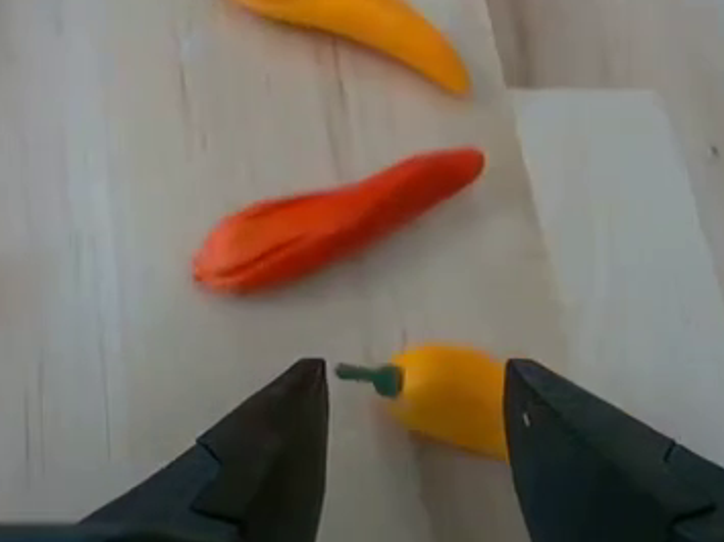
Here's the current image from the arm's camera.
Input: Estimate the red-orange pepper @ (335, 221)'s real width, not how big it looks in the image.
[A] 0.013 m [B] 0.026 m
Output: A
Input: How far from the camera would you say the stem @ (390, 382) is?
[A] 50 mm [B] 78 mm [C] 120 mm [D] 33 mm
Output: C
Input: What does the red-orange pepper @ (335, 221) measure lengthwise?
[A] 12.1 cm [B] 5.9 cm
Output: B
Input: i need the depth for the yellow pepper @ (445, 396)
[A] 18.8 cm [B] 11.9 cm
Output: B
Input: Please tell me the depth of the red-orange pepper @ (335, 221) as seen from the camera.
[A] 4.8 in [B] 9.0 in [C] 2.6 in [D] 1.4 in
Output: A
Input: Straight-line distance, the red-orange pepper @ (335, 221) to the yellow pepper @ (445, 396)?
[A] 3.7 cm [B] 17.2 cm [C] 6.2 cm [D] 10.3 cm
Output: A
